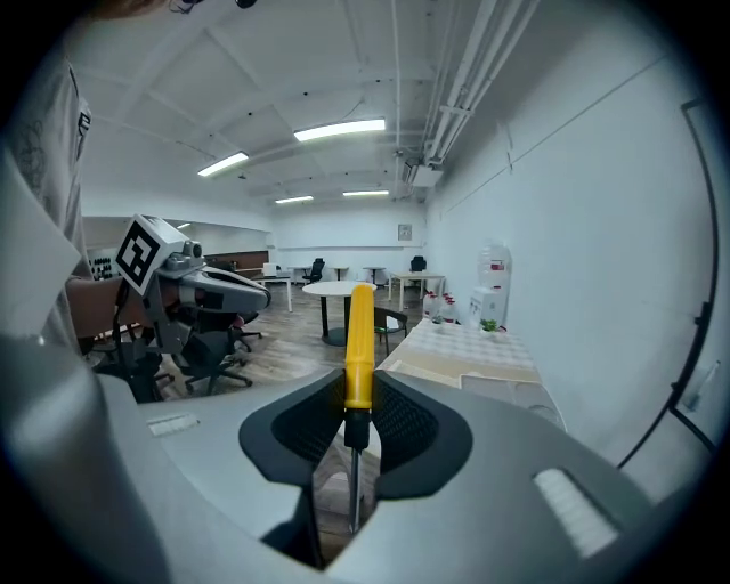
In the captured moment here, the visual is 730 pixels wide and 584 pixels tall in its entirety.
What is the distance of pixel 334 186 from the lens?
482.5 cm

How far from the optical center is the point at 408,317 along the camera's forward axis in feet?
10.597

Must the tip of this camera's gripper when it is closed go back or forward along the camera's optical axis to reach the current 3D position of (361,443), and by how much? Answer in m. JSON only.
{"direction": "back", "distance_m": 0.024}

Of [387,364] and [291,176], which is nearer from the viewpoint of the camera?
[387,364]

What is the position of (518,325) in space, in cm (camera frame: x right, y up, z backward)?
(143.4, -35.3, -123.8)

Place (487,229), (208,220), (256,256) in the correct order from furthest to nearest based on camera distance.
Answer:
(256,256)
(208,220)
(487,229)

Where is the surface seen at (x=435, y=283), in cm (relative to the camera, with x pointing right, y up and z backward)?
(189.4, 9.8, -424.8)

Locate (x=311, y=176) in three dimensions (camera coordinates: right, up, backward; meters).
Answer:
(-1.378, 3.072, -4.188)

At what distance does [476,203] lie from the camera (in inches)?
79.39

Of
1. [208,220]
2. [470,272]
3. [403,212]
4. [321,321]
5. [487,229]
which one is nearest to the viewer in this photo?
[487,229]

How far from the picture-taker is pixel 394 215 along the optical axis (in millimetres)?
5437

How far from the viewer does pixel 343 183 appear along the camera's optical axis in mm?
4648

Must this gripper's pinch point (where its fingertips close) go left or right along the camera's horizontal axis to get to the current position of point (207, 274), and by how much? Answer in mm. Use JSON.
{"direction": "left", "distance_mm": 190}

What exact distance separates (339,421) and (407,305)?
13.289 feet

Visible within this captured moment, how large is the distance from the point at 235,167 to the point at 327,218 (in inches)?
128.53

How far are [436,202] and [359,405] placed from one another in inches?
192.58

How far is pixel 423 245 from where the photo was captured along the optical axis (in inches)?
217.23

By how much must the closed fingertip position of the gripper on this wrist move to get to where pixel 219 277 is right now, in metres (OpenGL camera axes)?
(-0.184, 0.066, -0.086)

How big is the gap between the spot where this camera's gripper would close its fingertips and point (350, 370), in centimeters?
0.2

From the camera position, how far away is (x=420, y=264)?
542.1 centimetres

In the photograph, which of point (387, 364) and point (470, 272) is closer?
point (387, 364)

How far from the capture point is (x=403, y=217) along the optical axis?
5.417m

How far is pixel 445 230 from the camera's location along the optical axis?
343.2 centimetres

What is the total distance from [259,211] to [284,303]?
3699 millimetres

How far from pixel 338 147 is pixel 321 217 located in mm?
2981

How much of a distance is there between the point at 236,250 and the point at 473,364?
8129 millimetres

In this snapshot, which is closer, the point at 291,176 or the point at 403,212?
the point at 291,176
